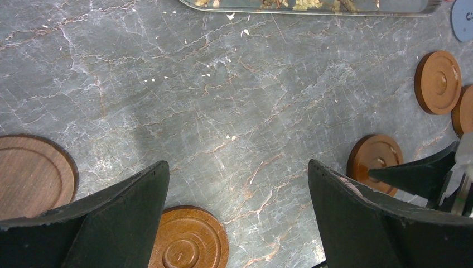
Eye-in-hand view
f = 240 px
What is the Euclidean distance from the gripper fingertips to the amber coaster located at (376, 153)?
303 mm
